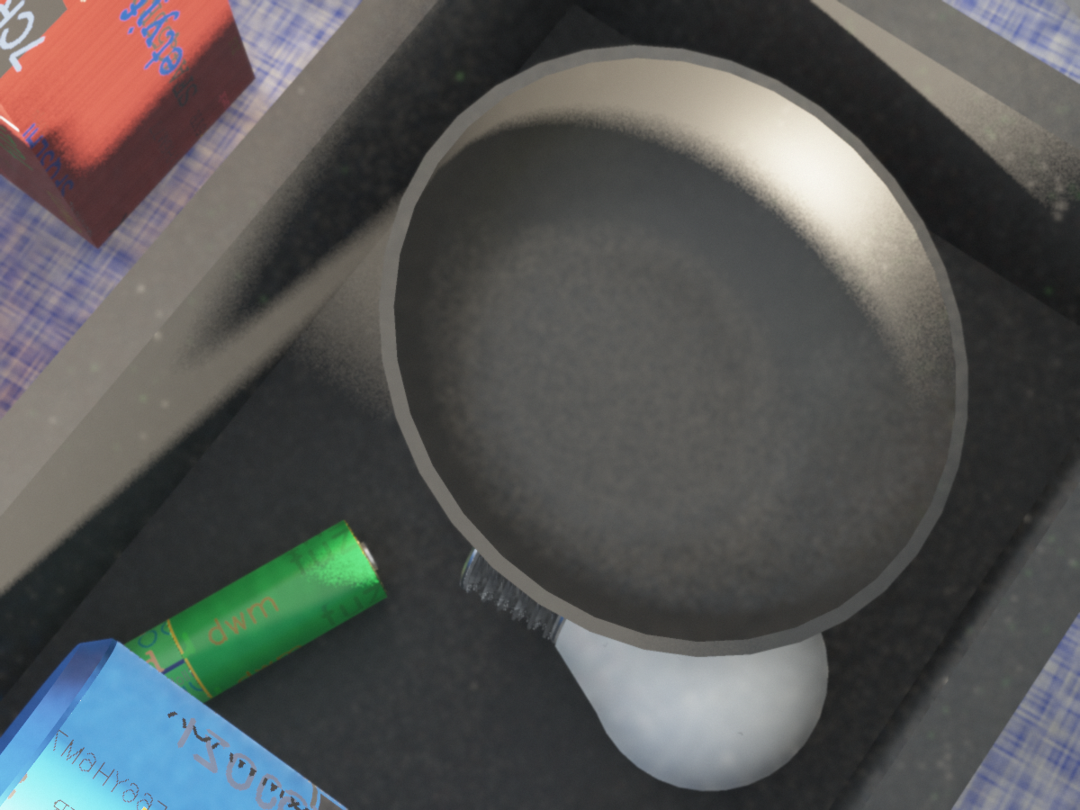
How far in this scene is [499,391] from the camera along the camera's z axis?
37.1cm

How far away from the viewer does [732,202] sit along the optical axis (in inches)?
15.46

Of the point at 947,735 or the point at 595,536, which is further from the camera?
the point at 595,536

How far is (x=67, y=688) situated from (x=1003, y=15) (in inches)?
12.16

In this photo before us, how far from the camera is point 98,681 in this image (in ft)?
0.970

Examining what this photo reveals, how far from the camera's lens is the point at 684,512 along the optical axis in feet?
1.239

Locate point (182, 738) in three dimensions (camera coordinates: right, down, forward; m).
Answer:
(-0.062, 0.058, 0.299)

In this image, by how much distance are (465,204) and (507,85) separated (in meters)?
0.027

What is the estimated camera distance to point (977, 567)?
0.417 meters

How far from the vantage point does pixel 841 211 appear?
38.8 cm

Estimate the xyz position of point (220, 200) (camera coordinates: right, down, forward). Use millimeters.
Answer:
(-69, -44, 371)

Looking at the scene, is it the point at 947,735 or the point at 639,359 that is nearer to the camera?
the point at 947,735

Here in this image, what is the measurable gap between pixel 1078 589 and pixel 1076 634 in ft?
0.256

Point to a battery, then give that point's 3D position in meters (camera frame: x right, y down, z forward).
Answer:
(265, 614), at (-0.063, 0.048, 0.396)

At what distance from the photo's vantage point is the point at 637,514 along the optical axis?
0.374 metres

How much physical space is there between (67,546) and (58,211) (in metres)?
0.098

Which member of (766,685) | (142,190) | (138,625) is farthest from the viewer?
(142,190)

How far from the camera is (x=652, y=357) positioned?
385 millimetres
